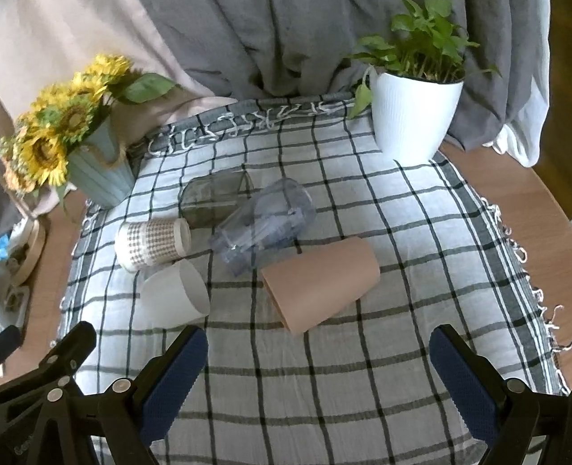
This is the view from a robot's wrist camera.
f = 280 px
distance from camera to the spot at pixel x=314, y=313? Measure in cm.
24.4 centimetres
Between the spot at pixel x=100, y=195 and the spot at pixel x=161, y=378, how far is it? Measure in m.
0.503 metres
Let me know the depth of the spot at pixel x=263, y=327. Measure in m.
0.294 metres
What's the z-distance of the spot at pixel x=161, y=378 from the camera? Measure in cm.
7.2 centimetres
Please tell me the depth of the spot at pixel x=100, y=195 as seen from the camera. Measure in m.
0.441 metres
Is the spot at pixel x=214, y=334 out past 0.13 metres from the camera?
Yes
